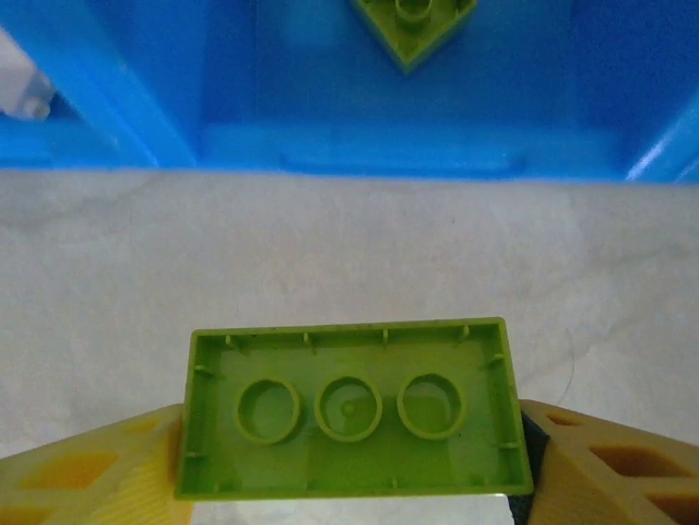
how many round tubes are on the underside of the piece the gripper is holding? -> There are three round tubes.
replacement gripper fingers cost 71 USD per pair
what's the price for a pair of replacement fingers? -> 71 USD
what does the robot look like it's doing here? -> Sorting toy bricks into a bin
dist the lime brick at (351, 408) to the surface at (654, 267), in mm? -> The distance of the lime brick at (351, 408) from the surface at (654, 267) is about 162 mm.
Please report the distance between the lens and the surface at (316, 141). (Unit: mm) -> The surface at (316, 141) has a depth from the camera of 134 mm.
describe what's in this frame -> Yellow gripper fingers hold a green toy brick with its hollow underside showing, over a pale surface next to a blue bin with another green piece in it.
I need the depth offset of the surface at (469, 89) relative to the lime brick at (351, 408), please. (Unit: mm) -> The surface at (469, 89) is farther from the camera than the lime brick at (351, 408) by 87 mm.
